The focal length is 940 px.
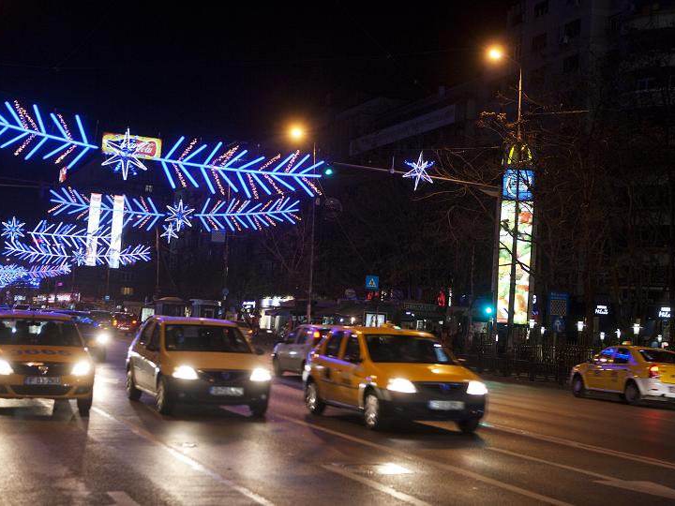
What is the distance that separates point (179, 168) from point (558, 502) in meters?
19.2

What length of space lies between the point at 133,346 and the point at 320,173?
11.3 m

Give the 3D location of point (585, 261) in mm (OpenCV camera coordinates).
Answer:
(10225, 367, 38982)

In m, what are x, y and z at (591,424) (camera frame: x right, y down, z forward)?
(4.70, 3.17, 17.51)

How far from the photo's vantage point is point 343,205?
2612 inches

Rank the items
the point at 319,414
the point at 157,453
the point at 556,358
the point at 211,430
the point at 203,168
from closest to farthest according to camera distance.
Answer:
1. the point at 157,453
2. the point at 211,430
3. the point at 319,414
4. the point at 203,168
5. the point at 556,358

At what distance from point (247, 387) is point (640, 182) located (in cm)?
2811

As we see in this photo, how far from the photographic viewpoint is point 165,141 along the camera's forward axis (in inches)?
1871

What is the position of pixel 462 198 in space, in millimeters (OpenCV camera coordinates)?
(6928, -3037, 52203)

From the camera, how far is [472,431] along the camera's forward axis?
14103 mm

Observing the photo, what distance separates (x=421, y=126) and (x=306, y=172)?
4775 cm

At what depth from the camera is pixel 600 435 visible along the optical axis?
50.3 ft

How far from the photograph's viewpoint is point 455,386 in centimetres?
1372

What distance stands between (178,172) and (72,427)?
15423 millimetres

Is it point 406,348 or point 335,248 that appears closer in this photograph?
point 406,348

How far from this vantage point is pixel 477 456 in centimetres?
1154

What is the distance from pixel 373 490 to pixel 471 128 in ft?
180

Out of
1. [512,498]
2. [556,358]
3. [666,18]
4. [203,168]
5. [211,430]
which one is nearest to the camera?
[512,498]

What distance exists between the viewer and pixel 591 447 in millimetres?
13210

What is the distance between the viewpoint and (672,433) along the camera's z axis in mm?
16740

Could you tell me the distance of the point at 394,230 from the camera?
5714 cm

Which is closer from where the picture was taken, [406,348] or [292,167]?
[406,348]
